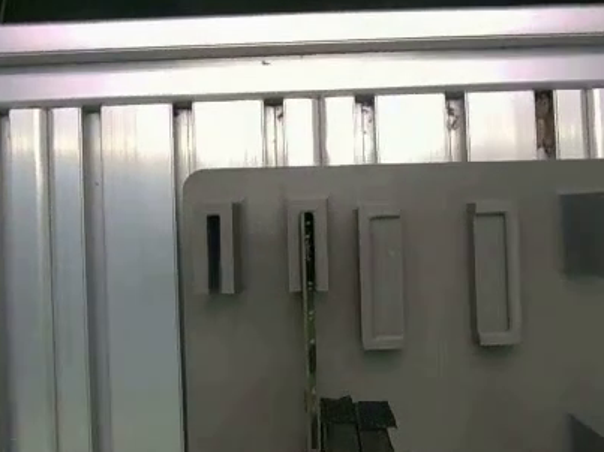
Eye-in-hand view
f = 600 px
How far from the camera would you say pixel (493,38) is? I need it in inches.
Approximately 10 in
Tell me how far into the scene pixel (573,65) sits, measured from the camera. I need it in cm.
Approximately 26 cm
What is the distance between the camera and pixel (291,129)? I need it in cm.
Approximately 26 cm
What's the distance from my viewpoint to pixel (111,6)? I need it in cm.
Approximately 107 cm
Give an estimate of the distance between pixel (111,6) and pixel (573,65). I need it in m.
Approximately 1.00 m
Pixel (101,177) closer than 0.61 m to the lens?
Yes
